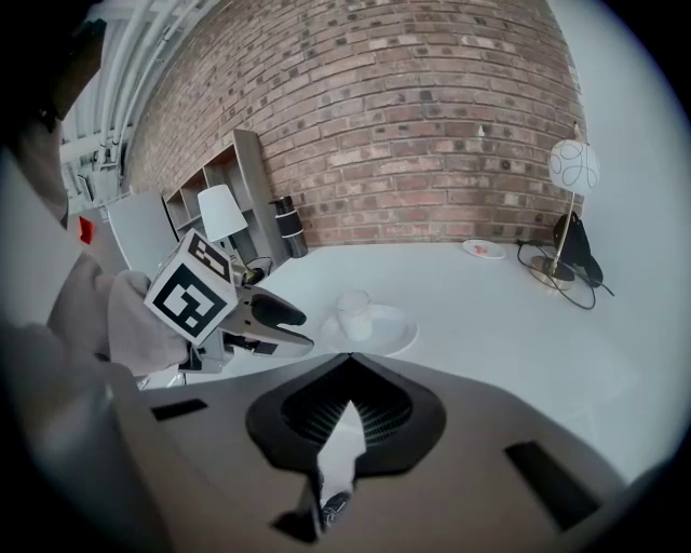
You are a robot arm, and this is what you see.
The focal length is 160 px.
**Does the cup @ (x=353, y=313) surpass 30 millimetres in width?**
yes

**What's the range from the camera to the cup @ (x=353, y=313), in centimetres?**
Measured from the camera, the cup @ (x=353, y=313) is 25.4 centimetres away.

